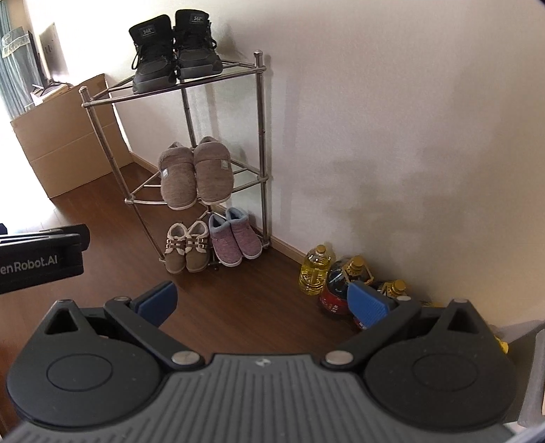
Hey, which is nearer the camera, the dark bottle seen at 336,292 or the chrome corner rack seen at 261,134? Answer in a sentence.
Comparing the dark bottle seen at 336,292 and the chrome corner rack seen at 261,134, the smaller distance from the camera belongs to the chrome corner rack.
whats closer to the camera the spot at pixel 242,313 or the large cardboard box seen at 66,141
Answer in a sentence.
Of the spot at pixel 242,313 and the large cardboard box seen at 66,141, the lower depth value goes to the spot at pixel 242,313.
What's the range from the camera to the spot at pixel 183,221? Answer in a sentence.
Along the camera's viewing axis, the spot at pixel 183,221 is 133.1 centimetres out.
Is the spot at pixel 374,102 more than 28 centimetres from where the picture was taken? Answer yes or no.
Yes
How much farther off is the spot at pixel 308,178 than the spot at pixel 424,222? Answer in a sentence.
Along the optical axis, the spot at pixel 308,178 is offset behind the spot at pixel 424,222 by 18.1 centimetres.
